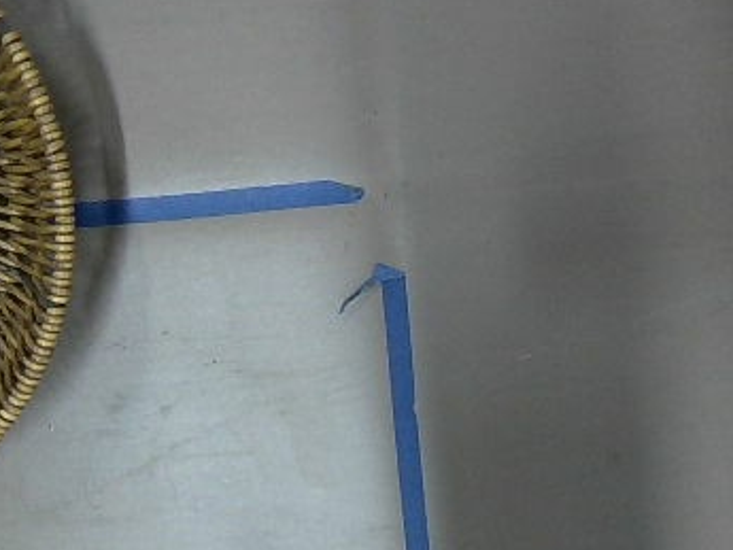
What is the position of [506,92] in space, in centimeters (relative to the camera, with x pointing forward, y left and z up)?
(38.7, -5.5, 7.1)

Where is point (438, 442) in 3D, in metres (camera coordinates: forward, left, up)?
(0.403, -0.030, -0.070)

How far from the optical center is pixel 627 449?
1.309 ft

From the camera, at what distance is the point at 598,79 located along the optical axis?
384 millimetres

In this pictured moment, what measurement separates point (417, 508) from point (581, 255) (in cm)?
12.5

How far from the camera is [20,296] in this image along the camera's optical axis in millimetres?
392

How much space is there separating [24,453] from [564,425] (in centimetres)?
22.4

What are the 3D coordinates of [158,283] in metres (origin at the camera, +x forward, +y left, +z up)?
(0.402, 0.083, -0.004)

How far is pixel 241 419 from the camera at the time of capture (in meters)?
0.407

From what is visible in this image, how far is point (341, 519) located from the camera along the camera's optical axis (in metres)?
0.409

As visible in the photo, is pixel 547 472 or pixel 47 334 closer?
pixel 47 334

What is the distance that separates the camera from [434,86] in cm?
38.8

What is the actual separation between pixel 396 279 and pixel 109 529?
161mm

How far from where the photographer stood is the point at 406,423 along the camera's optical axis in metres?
0.403

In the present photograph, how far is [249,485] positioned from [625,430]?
159 mm

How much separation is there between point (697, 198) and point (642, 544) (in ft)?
0.481

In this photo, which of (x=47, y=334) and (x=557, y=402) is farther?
(x=557, y=402)

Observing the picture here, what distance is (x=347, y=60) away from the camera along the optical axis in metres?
0.389

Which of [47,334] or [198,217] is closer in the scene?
[47,334]

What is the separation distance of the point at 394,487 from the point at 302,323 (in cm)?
7.9

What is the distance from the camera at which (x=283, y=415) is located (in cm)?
40.6
